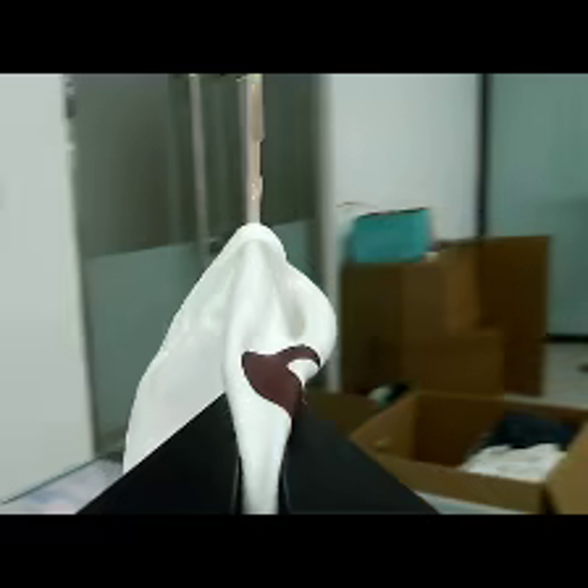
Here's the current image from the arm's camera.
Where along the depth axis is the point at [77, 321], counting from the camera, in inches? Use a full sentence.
The depth of the point at [77, 321] is 54.5 in.
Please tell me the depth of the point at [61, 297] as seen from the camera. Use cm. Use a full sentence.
From where the picture was taken, the point at [61, 297] is about 134.3 cm away.
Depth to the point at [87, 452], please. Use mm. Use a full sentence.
The distance between the lens and the point at [87, 452] is 1449 mm.
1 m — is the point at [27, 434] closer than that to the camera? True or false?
False
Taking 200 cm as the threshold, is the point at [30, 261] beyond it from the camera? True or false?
False
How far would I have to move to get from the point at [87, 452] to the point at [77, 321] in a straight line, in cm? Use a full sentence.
Measured point to point, the point at [87, 452] and the point at [77, 321] are 32.2 cm apart.
